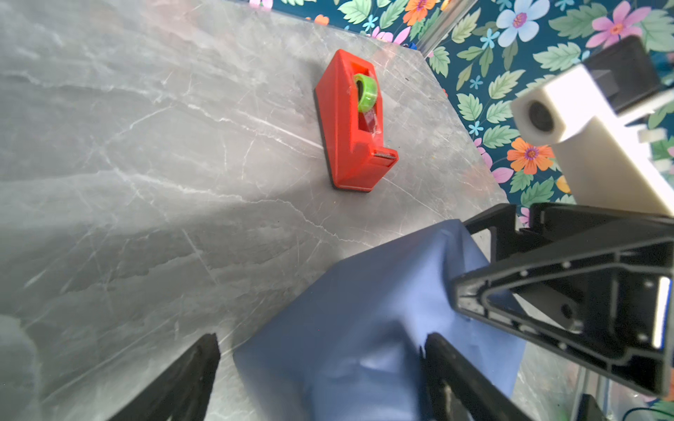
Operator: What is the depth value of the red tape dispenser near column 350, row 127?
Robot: I'd estimate 26.9 centimetres.
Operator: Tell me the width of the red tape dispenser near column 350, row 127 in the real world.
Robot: 8.1 centimetres
